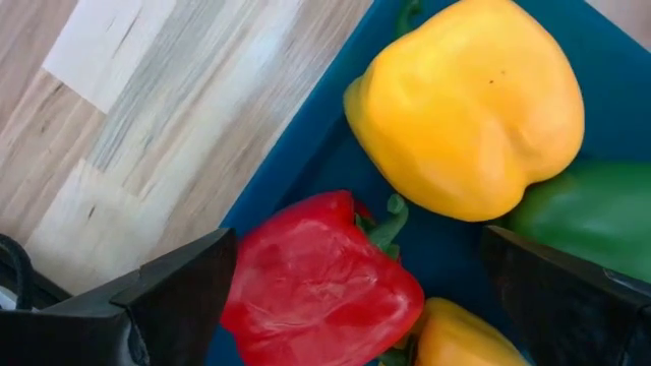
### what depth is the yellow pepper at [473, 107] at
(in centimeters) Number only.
10.7

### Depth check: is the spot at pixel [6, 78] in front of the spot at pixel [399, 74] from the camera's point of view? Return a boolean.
False

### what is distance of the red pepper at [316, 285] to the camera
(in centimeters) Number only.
12.2

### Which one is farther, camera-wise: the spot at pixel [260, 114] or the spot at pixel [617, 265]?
spot at pixel [260, 114]

